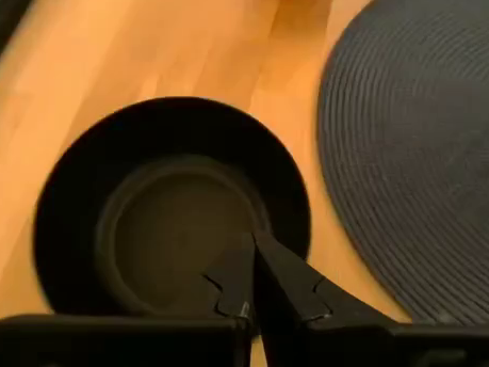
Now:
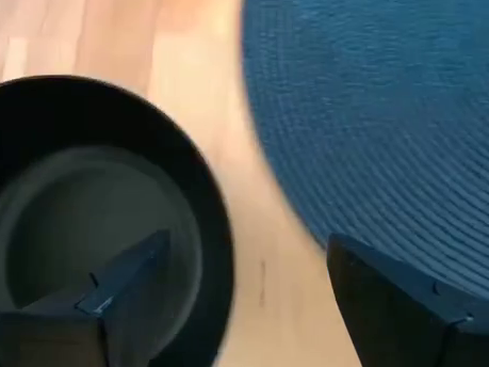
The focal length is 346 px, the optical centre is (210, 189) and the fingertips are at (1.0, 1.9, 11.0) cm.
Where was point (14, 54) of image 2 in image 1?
[147, 88]
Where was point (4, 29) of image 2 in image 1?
[143, 70]
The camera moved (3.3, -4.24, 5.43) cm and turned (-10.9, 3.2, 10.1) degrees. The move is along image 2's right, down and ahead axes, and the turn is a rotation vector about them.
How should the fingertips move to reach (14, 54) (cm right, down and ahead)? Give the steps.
In image 1: (147, 88)
Lens distortion: small
Corrected for the turn = (147, 88) rotated by (10.9, -3.2, -10.1) degrees = (97, 26)
Disparity in x = 97 - 14 = 83 px
Pixels from centre = 97 - 210 = -113 px
Depth = (focal length × move right - pixels from centre × move ahead) / disparity = (346 × 3.3 - (-113) × 5.43) / 83 = (1141.8 - (-613.59)) / 83 = 1755.39 / 83 = 21.1 cm
Right of the camera ≈ -12.1 cm
Down from the camera ≈ -8.3 cm
Offset = (right, down, depth) - fingertips = (-12.1, -8.3, 21.1) - (1.0, 1.9, 11.0) = (-13.1, -10.2, 10.1) cm
Would the fingertips close on that exact spot? no
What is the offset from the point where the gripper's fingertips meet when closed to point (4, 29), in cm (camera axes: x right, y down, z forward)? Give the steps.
In image 1: (143, 70)
Lens distortion: small
Corrected for the turn = (143, 70) rotated by (10.9, -3.2, -10.1) degrees = (88, 6)
Disparity in x = 88 - 4 = 84 px
Pixels from centre = 88 - 210 = -122 px
Depth = (focal length × move right - pixels from centre × move ahead) / disparity = (346 × 3.3 - (-122) × 5.43) / 84 = (1141.8 - (-662.46)) / 84 = 1804.26 / 84 = 21.5 cm
Right of the camera ≈ -13.0 cm
Down from the camera ≈ -10.0 cm
Offset = (right, down, depth) - fingertips = (-13.0, -10.0, 21.5) - (1.0, 1.9, 11.0) = (-14.0, -11.9, 10.5) cm
Would the fingertips close on that exact spot? no
